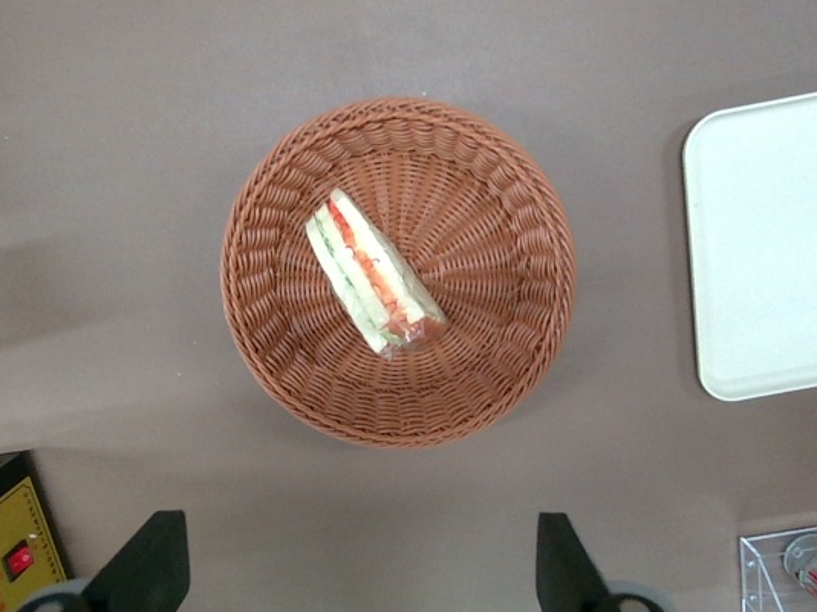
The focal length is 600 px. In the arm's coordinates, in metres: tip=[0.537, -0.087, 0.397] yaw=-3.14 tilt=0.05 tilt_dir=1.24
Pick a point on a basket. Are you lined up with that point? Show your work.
Basket: pixel (514, 369)
Where the gripper would land: (398, 323)
Gap right in the picture ≈ 0.099 m
Gap up in the picture ≈ -0.059 m
Picture right, in the arm's axes = (cos(yaw), sin(yaw)) = (cos(-3.14), sin(-3.14)) = (-1.000, -0.002)
Picture up, in the arm's axes = (-sin(yaw), cos(yaw)) = (0.002, -1.000)
Move = gap right × picture right + gap up × picture up = 0.099 × (-1.000, -0.002) + (-0.059) × (0.002, -1.000) = (-0.099, 0.059) m
Goal = tip + move = (0.537, -0.087) + (-0.099, 0.059) = (0.438, -0.028) m
Distance to move = √((-0.099)² + 0.059²) = 0.115 m
Lined up (within 0.02 m)? 0.115 ≥ 0.02, so no
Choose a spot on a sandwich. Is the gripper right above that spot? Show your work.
Sandwich: pixel (374, 274)
Where the gripper would land: (398, 323)
Gap right in the picture ≈ -0.019 m
Gap up in the picture ≈ 0.032 m
Picture right, in the arm's axes = (cos(yaw), sin(yaw)) = (cos(-3.14), sin(-3.14)) = (-1.000, -0.002)
Picture up, in the arm's axes = (-sin(yaw), cos(yaw)) = (0.002, -1.000)
Move = gap right × picture right + gap up × picture up = -0.019 × (-1.000, -0.002) + 0.032 × (0.002, -1.000) = (0.019, -0.032) m
Goal = tip + move = (0.537, -0.087) + (0.019, -0.032) = (0.556, -0.119) m
Distance to move = √(0.019² + (-0.032)²) = 0.037 m
Lined up (within 0.02 m)? 0.037 ≥ 0.02, so no
